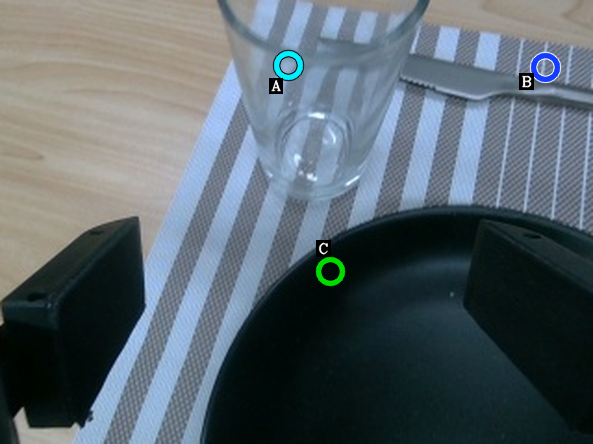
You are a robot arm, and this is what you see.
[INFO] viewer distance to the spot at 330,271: 0.180 meters
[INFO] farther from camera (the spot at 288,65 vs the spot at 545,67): the spot at 545,67
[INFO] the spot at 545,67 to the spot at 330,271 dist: 0.175 meters
